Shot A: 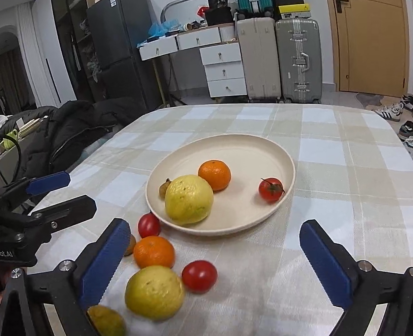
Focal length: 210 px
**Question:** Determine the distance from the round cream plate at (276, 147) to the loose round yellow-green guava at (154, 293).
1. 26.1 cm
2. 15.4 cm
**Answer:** 1. 26.1 cm

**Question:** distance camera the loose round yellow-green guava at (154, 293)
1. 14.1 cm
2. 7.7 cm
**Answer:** 1. 14.1 cm

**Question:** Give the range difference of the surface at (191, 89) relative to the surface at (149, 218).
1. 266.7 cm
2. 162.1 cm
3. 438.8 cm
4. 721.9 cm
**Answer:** 1. 266.7 cm

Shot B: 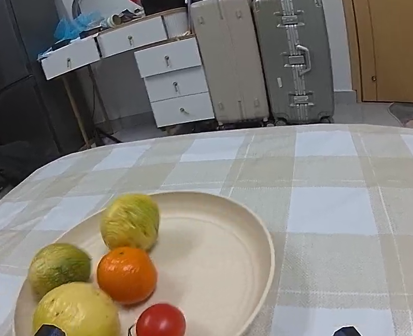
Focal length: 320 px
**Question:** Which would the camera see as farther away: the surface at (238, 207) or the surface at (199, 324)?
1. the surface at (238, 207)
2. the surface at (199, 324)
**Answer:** 1. the surface at (238, 207)

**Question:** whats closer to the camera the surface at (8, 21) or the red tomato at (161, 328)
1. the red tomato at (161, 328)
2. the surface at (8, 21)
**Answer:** 1. the red tomato at (161, 328)

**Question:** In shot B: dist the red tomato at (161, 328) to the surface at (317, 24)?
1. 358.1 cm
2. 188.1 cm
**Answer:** 2. 188.1 cm

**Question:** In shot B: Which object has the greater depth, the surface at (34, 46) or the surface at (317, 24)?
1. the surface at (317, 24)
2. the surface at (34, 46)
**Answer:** 2. the surface at (34, 46)

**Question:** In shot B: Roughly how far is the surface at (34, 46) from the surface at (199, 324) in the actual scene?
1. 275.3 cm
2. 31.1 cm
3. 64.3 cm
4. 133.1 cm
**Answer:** 1. 275.3 cm

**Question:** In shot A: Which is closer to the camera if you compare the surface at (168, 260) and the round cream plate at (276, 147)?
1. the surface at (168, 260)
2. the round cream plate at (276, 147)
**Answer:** 1. the surface at (168, 260)

